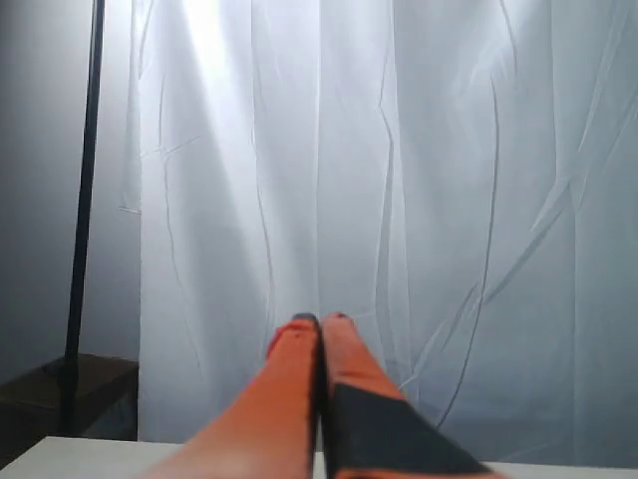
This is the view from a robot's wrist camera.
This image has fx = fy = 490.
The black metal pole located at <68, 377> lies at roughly 0.82 m from the camera.
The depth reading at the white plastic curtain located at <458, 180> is 0.79 m.
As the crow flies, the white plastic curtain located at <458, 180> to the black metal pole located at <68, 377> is 0.72 m.
